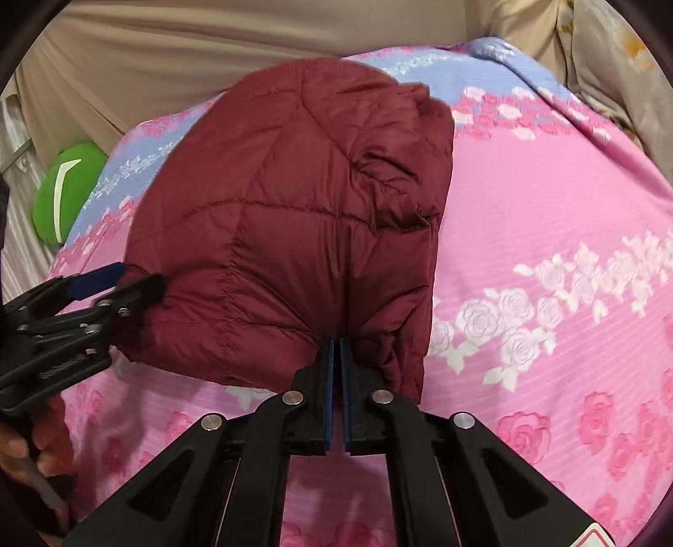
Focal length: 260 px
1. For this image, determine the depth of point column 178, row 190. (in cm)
About 13.1 centimeters from the camera.
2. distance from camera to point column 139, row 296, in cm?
The depth is 9.5 centimeters.
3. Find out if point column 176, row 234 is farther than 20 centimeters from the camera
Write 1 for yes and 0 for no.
0
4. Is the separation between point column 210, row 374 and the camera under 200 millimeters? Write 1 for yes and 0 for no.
1
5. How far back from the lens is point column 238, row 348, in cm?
Looks like 10.8 centimeters.
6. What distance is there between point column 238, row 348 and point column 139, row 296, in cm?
I get 5.5 centimeters.
